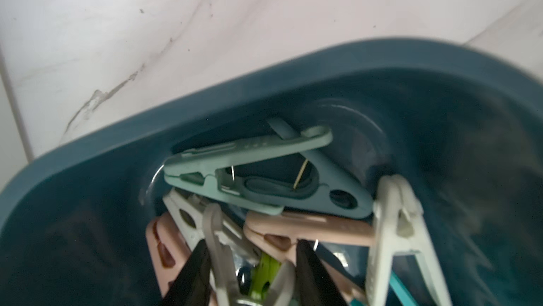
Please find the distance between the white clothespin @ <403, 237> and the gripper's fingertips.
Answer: The Euclidean distance from the gripper fingertips to the white clothespin @ <403, 237> is 6.4 cm.
